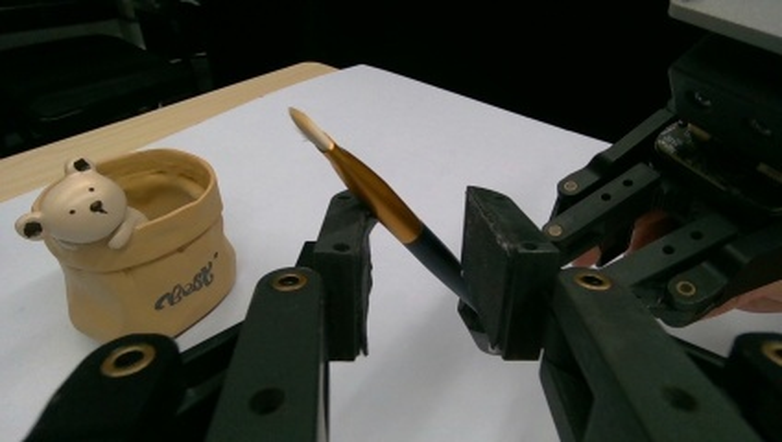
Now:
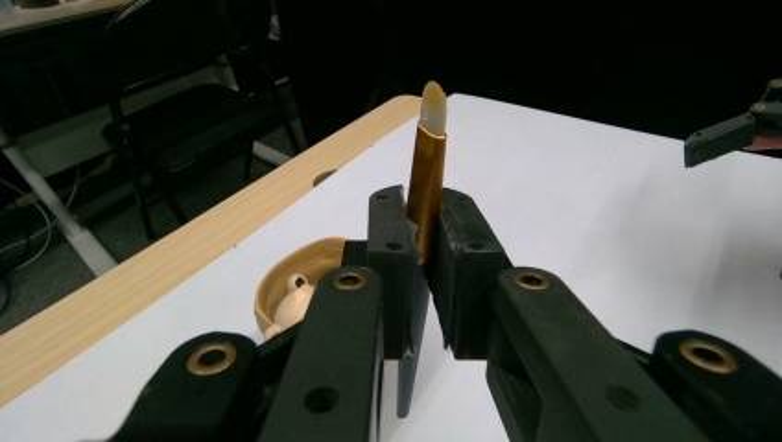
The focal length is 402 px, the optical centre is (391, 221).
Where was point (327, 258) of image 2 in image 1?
[158, 174]
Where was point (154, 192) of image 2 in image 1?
hidden
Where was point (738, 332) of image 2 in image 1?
hidden
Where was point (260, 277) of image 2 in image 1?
hidden
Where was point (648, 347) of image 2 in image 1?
hidden
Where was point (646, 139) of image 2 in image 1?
[530, 123]
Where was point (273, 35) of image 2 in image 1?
[194, 1]
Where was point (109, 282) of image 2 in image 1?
out of view
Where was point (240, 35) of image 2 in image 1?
out of view
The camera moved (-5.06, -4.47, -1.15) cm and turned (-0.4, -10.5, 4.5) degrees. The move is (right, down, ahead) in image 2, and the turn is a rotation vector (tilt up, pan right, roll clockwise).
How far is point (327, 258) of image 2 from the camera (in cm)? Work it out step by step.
Same point in image 1: (158, 174)
Lens distortion: small
Corrected for the turn = (158, 174) rotated by (0.4, 10.5, -4.5) degrees = (245, 189)
Parallax in x = 245 - 327 = -82 px
Pixels from centre = 245 - 391 = -146 px
Depth = (focal length · move right - pixels from centre · move ahead) / parallax = (402 · (-5.06) - (-146) · (-1.15)) / (-82) = (-2034.12 - 167.9) / (-82) = -2202.02 / (-82) = 26.9 cm
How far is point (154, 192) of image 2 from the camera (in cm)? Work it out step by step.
Same point in image 1: hidden, so can't triangulate
Depth ≈ 158.8 cm
